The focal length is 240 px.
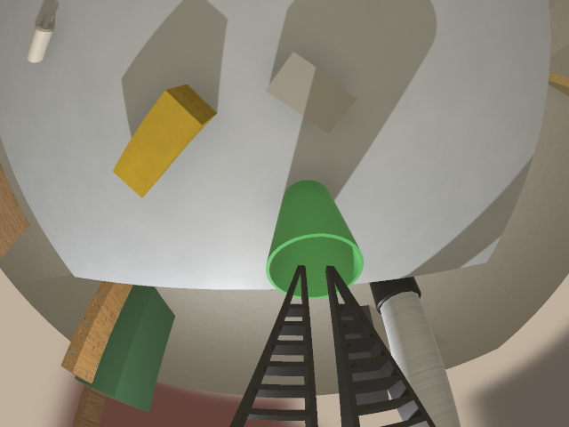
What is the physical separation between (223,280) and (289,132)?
0.258 metres

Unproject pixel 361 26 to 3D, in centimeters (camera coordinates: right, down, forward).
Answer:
(7.2, -17.5, 16.7)

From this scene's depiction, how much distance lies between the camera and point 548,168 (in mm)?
838

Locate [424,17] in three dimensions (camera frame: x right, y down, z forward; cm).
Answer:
(14.0, -19.6, 15.1)

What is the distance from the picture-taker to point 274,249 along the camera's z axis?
0.596 feet

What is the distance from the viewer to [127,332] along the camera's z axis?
111.5 centimetres

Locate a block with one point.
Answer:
(163, 137)

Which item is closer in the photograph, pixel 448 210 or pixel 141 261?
pixel 448 210

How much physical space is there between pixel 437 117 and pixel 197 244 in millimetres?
350

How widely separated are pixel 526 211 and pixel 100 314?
2848mm

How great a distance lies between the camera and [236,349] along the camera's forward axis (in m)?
1.968

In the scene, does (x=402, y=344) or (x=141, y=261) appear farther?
(x=141, y=261)

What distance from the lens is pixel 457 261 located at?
13.84 inches

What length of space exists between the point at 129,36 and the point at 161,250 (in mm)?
297

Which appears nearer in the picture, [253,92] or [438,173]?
[253,92]

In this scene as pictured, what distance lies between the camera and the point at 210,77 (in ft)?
0.652

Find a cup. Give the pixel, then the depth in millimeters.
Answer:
[316, 253], 254 millimeters

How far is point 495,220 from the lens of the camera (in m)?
0.296

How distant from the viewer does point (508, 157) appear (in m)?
0.231
